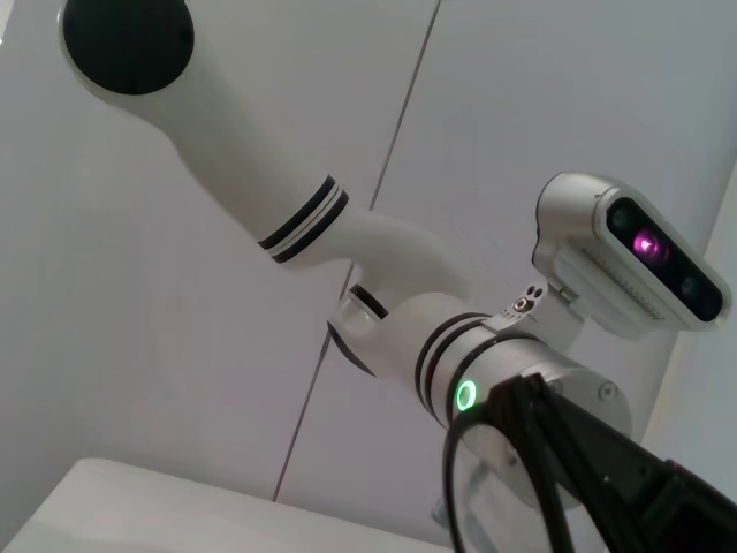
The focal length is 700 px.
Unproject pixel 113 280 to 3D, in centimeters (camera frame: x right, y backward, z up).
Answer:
(-26.8, -71.6, -0.2)

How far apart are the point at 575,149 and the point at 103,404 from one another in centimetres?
57.0

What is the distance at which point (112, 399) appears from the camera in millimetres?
724

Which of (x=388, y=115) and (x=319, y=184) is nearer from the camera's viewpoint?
(x=319, y=184)

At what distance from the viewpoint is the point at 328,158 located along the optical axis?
0.733 m

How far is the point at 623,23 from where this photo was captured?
75.2cm

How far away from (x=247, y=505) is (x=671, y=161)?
59.0cm

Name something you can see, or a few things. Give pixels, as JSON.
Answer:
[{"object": "glasses", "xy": [449, 490]}]

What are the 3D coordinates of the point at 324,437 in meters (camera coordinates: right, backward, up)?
(-0.057, -0.761, -0.173)

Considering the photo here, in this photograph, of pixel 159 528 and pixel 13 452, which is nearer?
pixel 159 528

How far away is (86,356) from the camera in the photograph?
71.8 cm

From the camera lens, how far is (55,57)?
0.691m

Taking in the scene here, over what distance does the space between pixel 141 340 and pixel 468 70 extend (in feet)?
1.453

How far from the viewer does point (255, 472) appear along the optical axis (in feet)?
2.467

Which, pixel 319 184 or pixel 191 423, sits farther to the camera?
pixel 191 423

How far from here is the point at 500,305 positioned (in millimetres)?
779

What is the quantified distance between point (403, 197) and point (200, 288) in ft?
0.769

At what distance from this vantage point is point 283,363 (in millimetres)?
747
